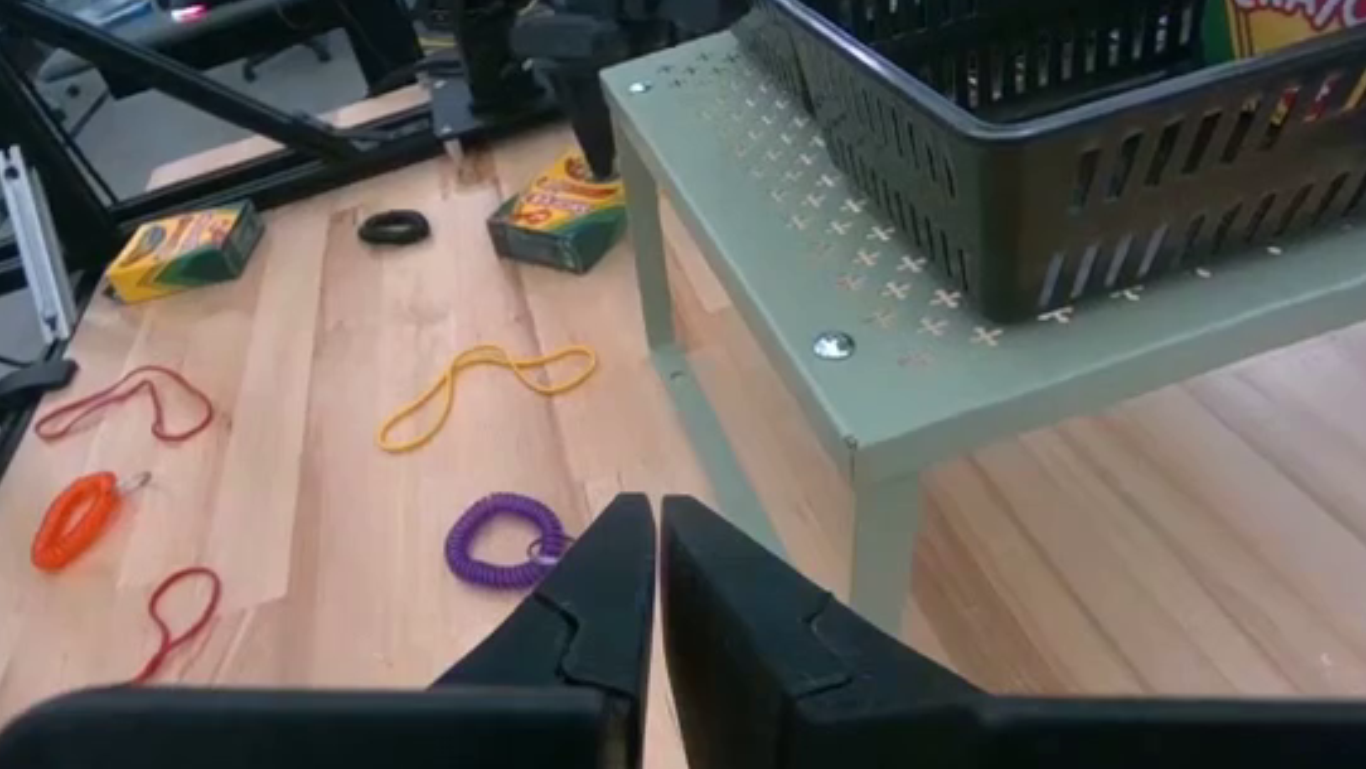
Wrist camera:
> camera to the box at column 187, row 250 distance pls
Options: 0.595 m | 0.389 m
0.595 m
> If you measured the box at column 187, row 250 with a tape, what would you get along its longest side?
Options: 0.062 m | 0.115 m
0.115 m
